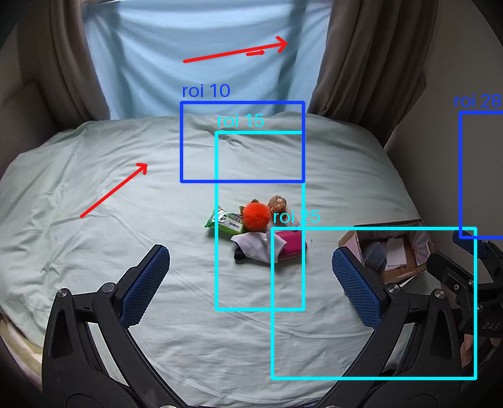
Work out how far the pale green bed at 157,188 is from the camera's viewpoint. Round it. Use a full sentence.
The camera sees the pale green bed at 157,188 at a depth of 0.57 m.
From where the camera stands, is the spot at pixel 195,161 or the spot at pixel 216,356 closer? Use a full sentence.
Of the spot at pixel 195,161 and the spot at pixel 216,356, the one in front from the camera's view is the spot at pixel 216,356.
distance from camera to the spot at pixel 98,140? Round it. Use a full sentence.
In this image, the depth of the spot at pixel 98,140 is roughly 0.67 m.
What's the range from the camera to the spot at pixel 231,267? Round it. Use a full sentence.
The z-distance from the camera to the spot at pixel 231,267 is 0.45 m.
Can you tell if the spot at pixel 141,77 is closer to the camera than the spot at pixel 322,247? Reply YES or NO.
NO
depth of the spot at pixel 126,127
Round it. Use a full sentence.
The z-distance from the camera to the spot at pixel 126,127 is 0.73 m.
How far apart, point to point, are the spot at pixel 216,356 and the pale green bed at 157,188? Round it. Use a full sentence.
distance from the spot at pixel 216,356 to the pale green bed at 157,188 is roughly 0.51 m
